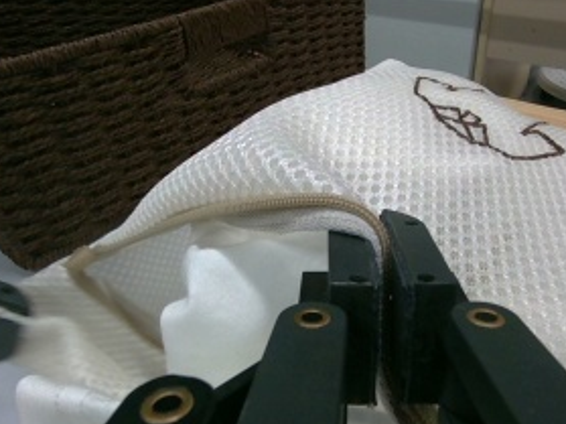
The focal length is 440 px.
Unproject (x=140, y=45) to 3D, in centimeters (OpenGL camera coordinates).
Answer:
(-8.8, 10.5, -29.1)

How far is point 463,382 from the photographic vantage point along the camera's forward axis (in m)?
0.06

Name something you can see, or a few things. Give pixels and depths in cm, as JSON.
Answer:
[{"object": "bag", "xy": [556, 228], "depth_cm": 14.0}, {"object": "white cloth", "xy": [211, 303], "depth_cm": 11.0}]

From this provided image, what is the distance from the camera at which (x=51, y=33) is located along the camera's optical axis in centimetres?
48.6

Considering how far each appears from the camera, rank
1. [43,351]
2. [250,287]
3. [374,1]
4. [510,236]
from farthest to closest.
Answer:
1. [374,1]
2. [43,351]
3. [510,236]
4. [250,287]

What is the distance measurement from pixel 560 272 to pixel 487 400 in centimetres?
9.1

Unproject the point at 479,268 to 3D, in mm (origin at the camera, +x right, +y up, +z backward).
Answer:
(58, -17, -124)

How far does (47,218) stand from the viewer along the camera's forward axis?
28.5cm

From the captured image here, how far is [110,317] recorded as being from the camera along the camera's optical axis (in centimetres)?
17.6

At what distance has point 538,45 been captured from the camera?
1184mm

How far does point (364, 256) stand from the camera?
87 mm

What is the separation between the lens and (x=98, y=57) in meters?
0.28

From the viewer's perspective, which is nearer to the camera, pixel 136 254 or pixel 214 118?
pixel 136 254

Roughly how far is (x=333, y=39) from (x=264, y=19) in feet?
0.29

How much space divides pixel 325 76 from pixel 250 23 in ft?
0.34

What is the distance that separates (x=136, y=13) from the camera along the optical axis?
1.764ft

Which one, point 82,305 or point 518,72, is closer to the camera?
point 82,305

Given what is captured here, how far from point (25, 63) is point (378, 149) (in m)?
0.20
